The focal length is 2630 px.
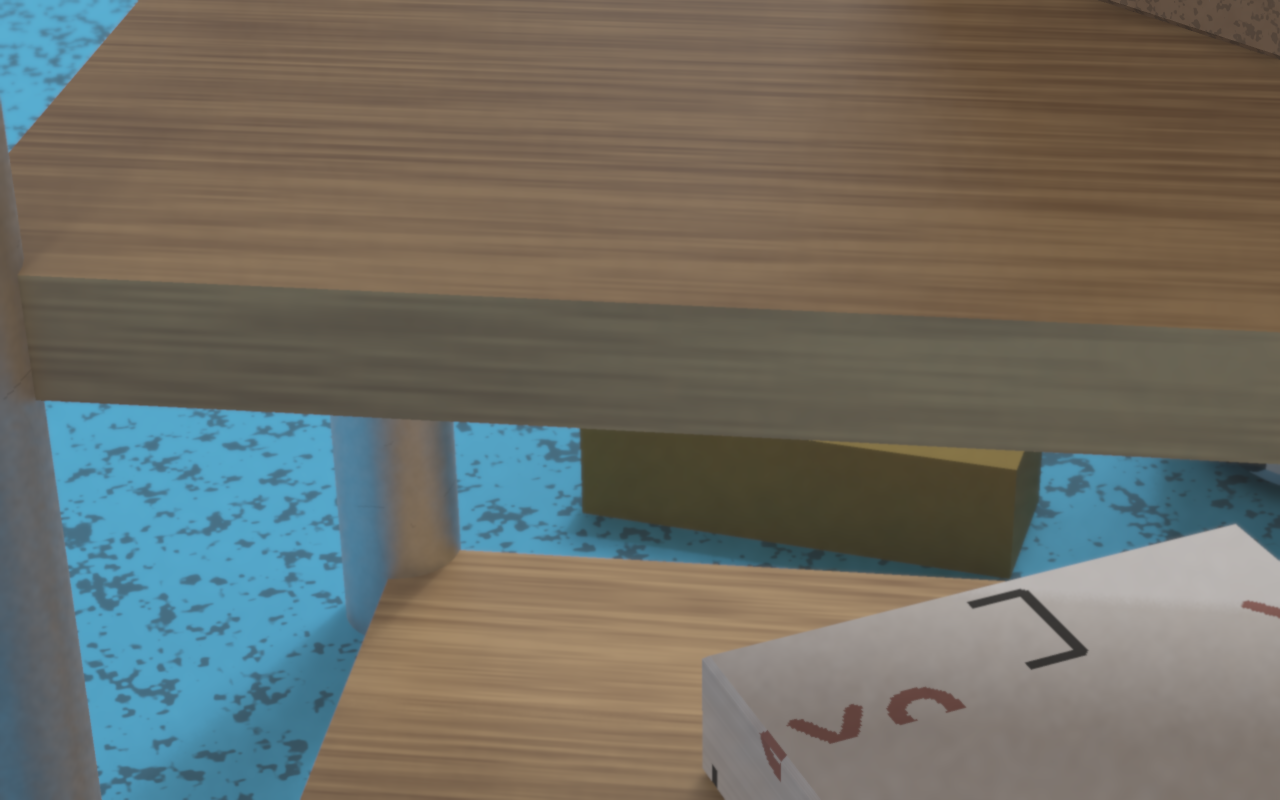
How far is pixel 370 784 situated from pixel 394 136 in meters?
0.149

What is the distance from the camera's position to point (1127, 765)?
1.125 ft

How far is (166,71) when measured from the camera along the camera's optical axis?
26.7 centimetres

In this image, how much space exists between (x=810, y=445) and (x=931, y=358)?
0.737 ft

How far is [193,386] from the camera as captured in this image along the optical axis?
0.229 m

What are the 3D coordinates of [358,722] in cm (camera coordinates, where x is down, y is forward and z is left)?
(4.8, 38.9, 4.2)

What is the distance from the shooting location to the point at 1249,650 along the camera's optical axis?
1.199ft

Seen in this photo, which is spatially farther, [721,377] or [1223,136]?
[1223,136]

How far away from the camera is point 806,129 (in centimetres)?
25.1

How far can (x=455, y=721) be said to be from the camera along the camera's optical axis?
1.276 feet

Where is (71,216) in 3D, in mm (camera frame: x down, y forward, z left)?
(-16, 236, 51)

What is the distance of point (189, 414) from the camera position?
1.632 ft

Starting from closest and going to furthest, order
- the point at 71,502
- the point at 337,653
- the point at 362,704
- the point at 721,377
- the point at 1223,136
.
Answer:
the point at 721,377 → the point at 1223,136 → the point at 362,704 → the point at 337,653 → the point at 71,502

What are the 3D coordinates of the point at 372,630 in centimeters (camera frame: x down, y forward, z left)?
(3.6, 41.0, 4.2)

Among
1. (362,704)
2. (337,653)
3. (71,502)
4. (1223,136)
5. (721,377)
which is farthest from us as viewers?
(71,502)

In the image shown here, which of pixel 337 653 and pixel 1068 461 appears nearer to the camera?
pixel 337 653

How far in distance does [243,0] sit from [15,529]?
0.076m

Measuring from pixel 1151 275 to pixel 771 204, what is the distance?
3.5 centimetres

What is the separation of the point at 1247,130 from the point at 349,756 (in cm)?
18.3

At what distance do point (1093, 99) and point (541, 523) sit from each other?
220mm

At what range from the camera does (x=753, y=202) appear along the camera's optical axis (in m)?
0.236

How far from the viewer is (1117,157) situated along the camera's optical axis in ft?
0.800
